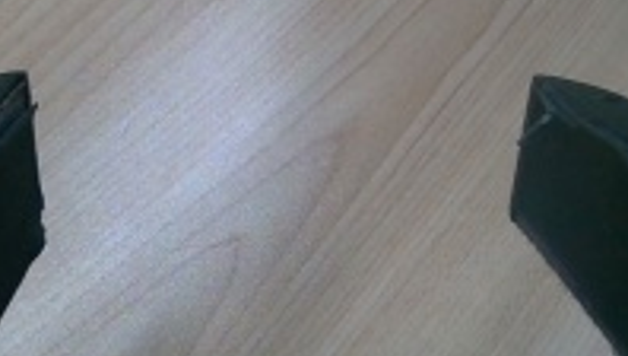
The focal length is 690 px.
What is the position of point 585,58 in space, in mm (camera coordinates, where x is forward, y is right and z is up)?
(206, 78, 35)

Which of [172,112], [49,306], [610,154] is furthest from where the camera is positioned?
[172,112]

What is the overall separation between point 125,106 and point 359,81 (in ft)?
0.21

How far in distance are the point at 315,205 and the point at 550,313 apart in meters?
0.06

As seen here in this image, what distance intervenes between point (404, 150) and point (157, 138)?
65 millimetres

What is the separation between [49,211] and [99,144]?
22 millimetres

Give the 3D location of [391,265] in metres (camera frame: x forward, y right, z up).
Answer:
(0.174, 0.018, -0.021)

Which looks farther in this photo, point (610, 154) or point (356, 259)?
point (356, 259)

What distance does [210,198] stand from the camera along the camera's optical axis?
173mm

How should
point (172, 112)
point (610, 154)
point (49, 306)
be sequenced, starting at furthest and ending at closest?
point (172, 112)
point (49, 306)
point (610, 154)

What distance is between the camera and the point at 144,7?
0.627ft

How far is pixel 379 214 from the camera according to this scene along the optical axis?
0.18 metres

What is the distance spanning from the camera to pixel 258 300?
6.51 inches

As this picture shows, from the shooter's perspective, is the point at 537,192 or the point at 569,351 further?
the point at 569,351

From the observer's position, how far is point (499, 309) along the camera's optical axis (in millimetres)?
174

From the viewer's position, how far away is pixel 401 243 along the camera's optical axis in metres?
0.18

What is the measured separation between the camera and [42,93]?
0.580 ft

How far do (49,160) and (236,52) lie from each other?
0.193ft

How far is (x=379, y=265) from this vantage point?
6.83 inches

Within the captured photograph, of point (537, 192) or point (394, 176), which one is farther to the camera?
point (394, 176)

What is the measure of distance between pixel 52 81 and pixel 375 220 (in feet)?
0.31

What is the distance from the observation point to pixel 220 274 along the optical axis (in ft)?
0.55

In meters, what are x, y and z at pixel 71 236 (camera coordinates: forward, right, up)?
(0.163, -0.059, -0.014)
